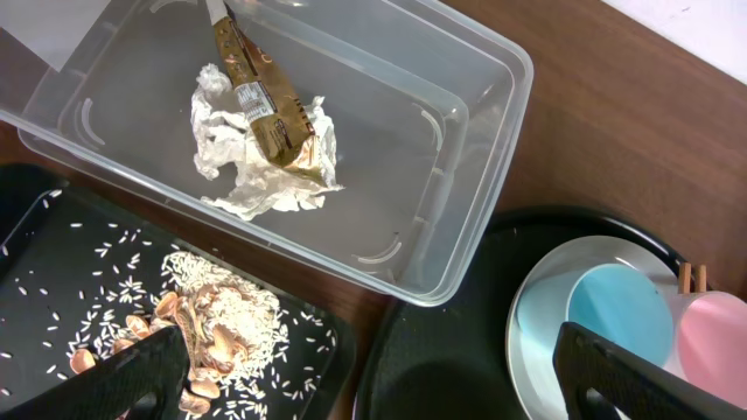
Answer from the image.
The approach-axis offset between the TCP and the white tissue near [271, 188] is 6.8 in.
The separation between the fingertips and the shallow black tray near [53, 261] measures 11.4 in.
For the fingers to line up with the white tissue near [271, 188], the hand should shift 2.8 in left.
